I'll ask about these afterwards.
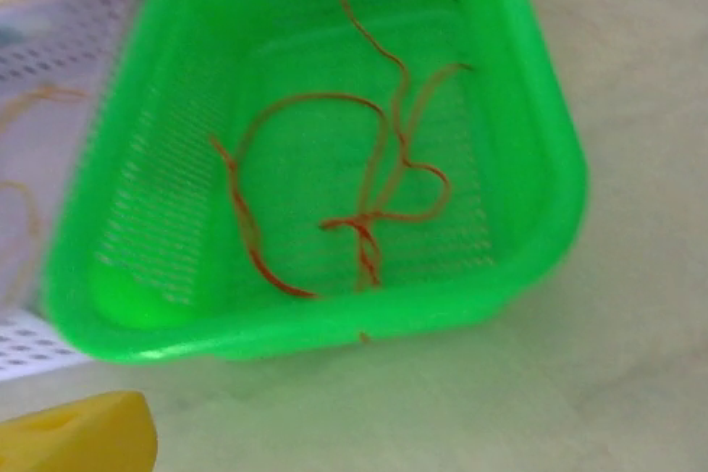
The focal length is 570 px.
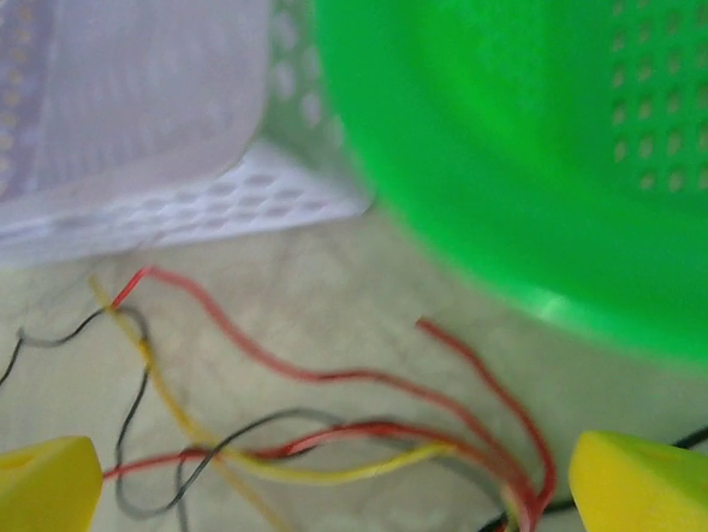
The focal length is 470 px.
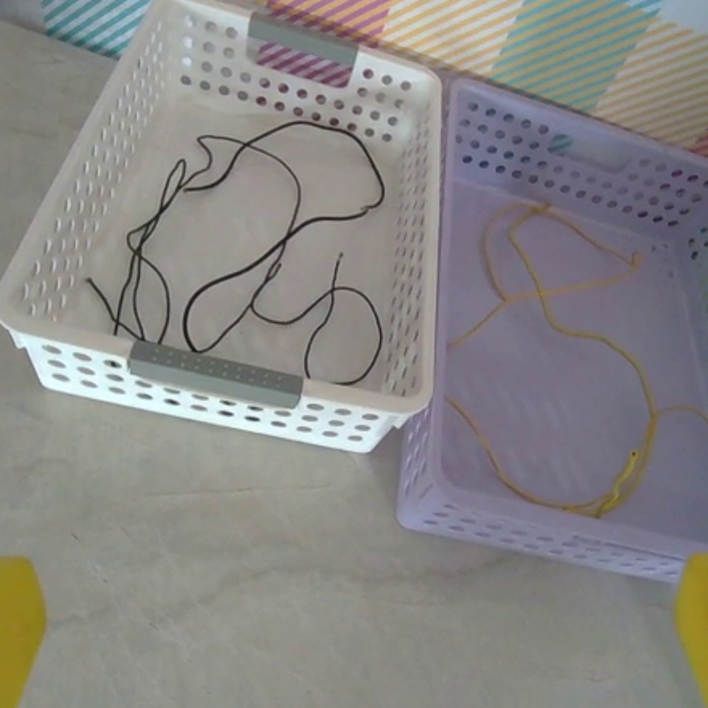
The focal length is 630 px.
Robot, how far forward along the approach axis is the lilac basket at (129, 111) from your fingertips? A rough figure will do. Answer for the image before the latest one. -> 21 centimetres.
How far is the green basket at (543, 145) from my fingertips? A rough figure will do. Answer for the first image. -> 20 centimetres.
